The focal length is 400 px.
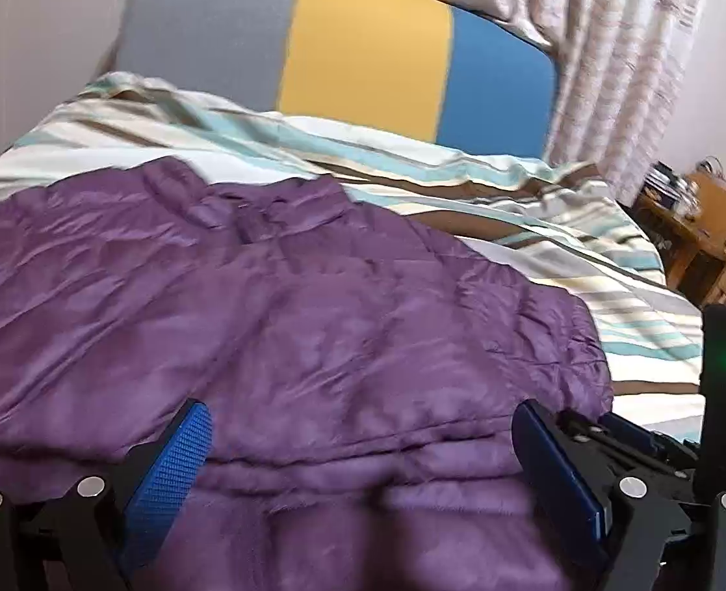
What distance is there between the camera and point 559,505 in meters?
0.08

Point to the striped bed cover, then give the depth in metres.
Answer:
(427, 174), 0.874 metres

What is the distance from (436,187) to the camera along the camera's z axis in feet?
2.84

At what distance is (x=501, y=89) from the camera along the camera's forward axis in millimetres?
924

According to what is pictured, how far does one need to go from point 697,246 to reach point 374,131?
128.5 centimetres

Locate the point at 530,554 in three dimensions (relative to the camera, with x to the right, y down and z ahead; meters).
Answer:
(0.074, 0.114, 0.138)

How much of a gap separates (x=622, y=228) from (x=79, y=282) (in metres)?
0.99

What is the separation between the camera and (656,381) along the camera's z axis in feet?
1.02

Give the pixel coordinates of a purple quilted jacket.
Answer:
(232, 304)

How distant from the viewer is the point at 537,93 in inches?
38.01

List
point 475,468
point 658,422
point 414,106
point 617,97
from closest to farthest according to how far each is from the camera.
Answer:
1. point 475,468
2. point 658,422
3. point 414,106
4. point 617,97

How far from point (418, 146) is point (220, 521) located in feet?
2.96

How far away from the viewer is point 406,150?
34.55 inches

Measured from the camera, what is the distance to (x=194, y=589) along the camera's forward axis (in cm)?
9.7

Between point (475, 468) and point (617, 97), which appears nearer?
point (475, 468)

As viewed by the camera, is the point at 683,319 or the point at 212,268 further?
the point at 683,319

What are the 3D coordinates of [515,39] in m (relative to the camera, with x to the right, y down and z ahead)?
(0.426, -0.718, 0.900)

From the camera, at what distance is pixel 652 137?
3.854 ft

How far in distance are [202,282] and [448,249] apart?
0.685ft
